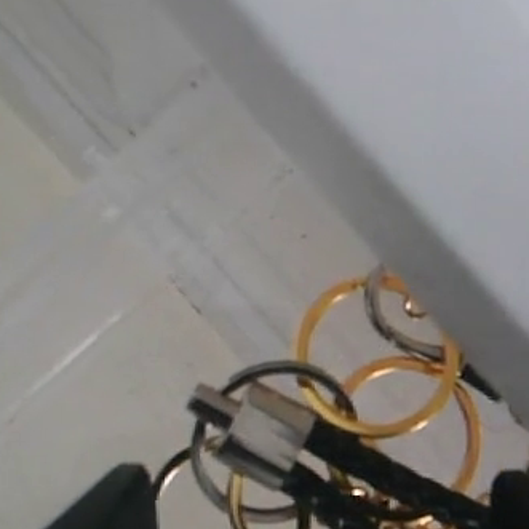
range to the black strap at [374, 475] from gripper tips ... 0.015 m
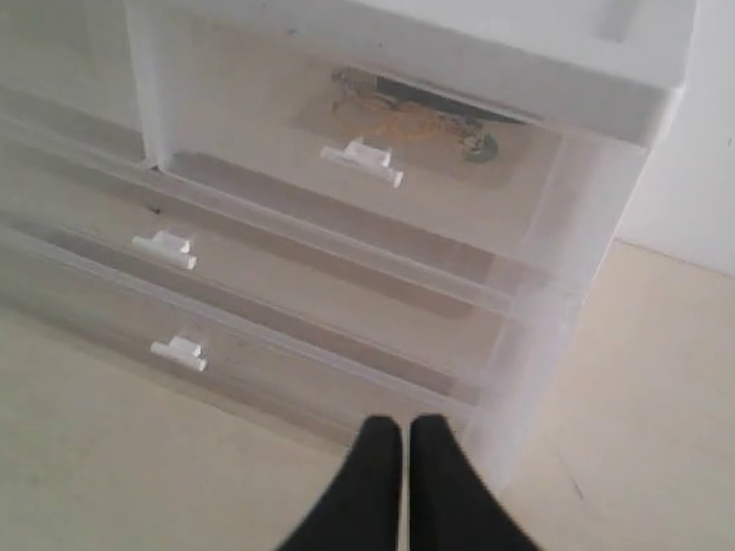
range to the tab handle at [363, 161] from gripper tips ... 0.164 m
